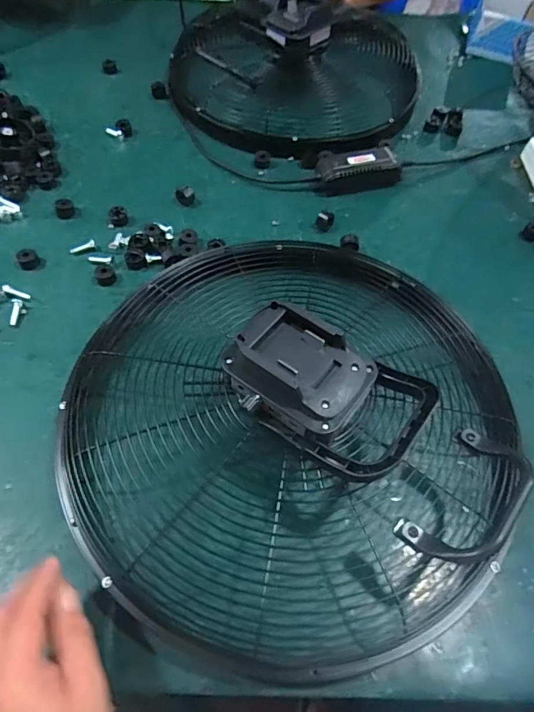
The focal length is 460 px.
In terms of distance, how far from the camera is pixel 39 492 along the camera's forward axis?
43.3 centimetres

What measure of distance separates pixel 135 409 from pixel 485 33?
1023mm

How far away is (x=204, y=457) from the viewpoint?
456 millimetres

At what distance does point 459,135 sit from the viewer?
0.817 meters

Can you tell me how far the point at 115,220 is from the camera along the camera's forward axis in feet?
2.088

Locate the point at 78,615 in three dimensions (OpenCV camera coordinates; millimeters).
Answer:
(-131, 180, 318)

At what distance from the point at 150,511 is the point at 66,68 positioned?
882 mm

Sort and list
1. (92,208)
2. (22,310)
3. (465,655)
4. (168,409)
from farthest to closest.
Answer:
(92,208)
(22,310)
(168,409)
(465,655)

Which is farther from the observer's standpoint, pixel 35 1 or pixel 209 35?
pixel 35 1

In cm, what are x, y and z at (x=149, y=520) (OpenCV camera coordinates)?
(-10.7, 15.1, 41.9)

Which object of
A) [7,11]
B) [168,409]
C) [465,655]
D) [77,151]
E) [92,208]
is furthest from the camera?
[7,11]

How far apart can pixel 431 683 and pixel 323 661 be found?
8.4cm

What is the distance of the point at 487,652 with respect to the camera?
370 mm

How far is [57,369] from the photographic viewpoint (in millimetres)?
510

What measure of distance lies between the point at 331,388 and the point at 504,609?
24.2cm

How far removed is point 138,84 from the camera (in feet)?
2.786

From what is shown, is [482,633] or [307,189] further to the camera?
[307,189]

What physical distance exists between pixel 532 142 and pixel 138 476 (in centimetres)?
78.8

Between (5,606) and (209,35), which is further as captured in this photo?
(209,35)

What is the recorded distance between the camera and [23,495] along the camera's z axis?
1.416 feet

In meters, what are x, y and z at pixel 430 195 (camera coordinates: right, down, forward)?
(0.258, -0.252, 0.723)

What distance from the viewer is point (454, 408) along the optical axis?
498mm

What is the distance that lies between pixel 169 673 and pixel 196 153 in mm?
695
